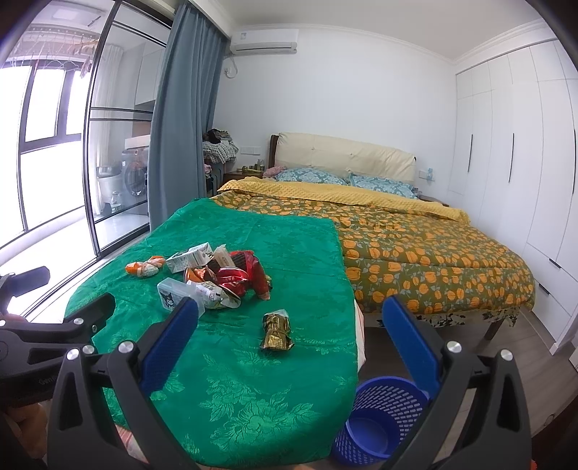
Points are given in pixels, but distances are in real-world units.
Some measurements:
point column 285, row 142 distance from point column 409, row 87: 1.77 m
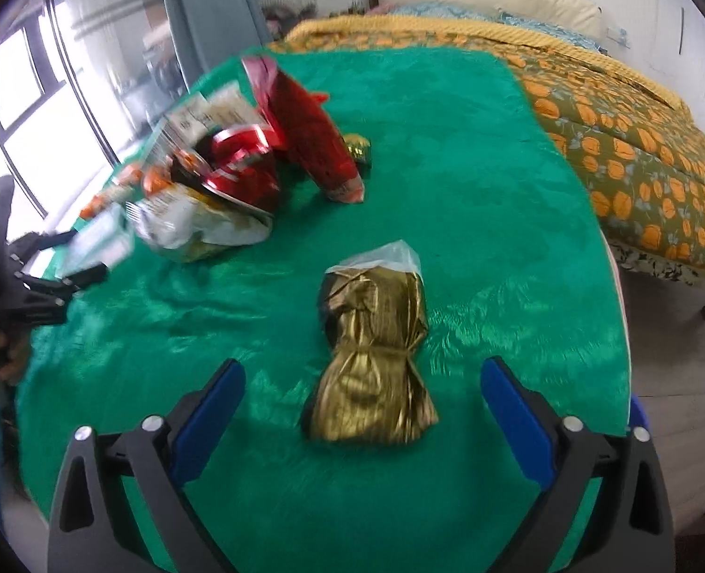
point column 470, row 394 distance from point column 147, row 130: 2.98 m
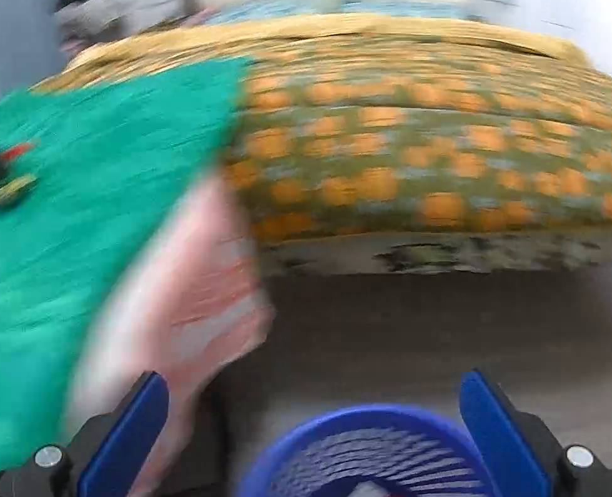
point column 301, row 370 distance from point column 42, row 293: 0.56 m
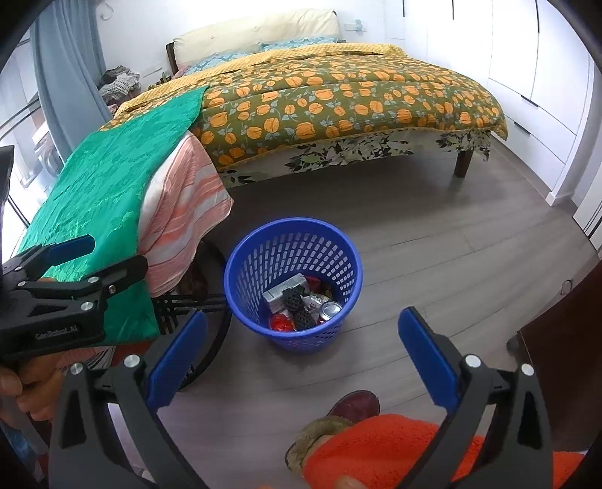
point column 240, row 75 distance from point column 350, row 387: 1.12 m
